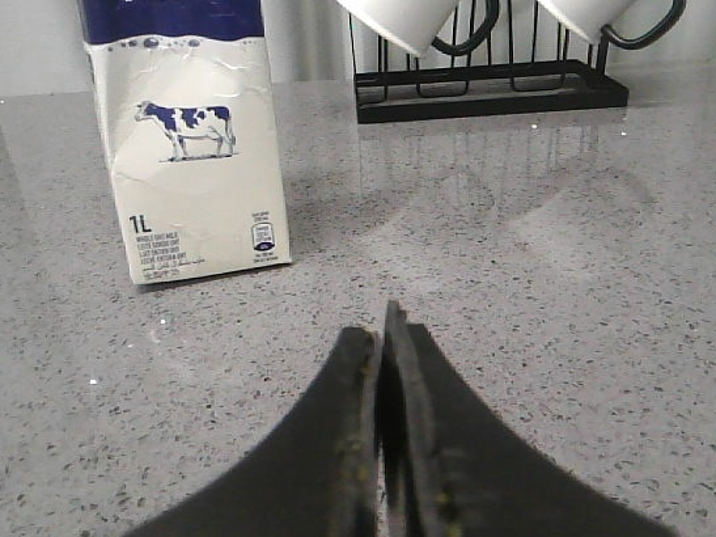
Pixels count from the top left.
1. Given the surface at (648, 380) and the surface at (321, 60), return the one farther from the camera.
the surface at (321, 60)
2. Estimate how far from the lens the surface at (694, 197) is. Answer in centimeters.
roughly 36.4 centimeters
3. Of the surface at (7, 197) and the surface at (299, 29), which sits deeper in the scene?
the surface at (299, 29)
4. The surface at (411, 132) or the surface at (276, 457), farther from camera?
the surface at (411, 132)
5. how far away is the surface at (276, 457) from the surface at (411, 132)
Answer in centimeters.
roughly 45.6 centimeters
